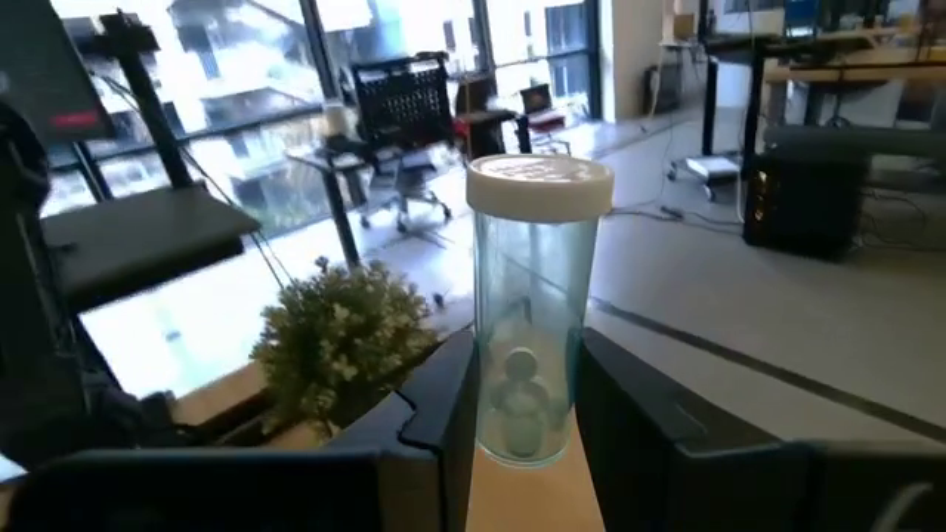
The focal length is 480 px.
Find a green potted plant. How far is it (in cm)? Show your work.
Position in the image: (346, 339)
Edges: (271, 394), (406, 284)
Apparent size = √((406 − 271)² + (394 − 284)²) = 174 px
True size ≈ 16.1 cm
Depth = focal length × true size ÷ apparent size = 480 × 16.1 ÷ 174 = 44.4 cm
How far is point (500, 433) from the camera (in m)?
0.10
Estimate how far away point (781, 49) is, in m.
2.81
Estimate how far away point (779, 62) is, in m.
2.84
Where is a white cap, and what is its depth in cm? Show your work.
Position in the image: (529, 186)
Edges: (467, 188), (612, 188)
Apparent size = 612 − 467 = 145 px
True size ≈ 2.5 cm
Depth = focal length × true size ÷ apparent size = 480 × 2.5 ÷ 145 = 8.3 cm
